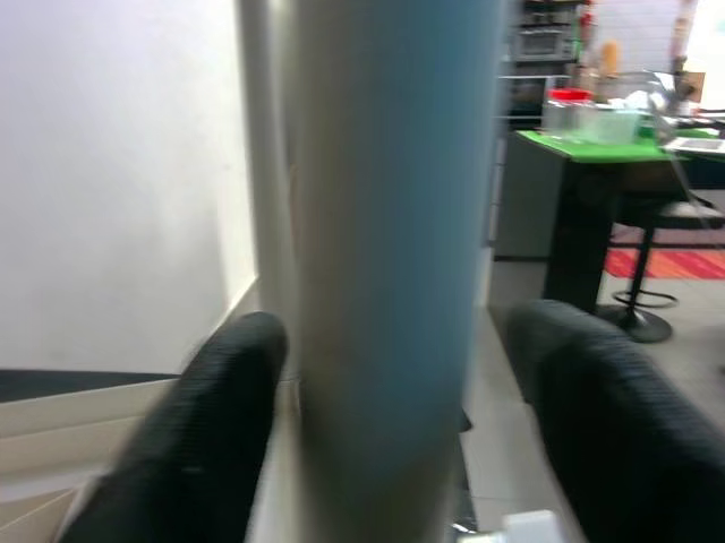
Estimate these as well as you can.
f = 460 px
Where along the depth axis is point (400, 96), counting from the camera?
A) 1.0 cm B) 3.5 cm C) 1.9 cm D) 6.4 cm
D

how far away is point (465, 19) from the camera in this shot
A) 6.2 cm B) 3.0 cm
A

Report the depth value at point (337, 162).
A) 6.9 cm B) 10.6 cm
A

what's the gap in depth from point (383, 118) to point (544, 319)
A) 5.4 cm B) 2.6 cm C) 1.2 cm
B

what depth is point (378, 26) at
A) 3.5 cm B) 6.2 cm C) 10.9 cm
B

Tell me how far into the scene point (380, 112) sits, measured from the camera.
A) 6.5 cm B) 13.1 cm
A

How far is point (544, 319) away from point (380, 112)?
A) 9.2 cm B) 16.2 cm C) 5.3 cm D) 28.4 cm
C

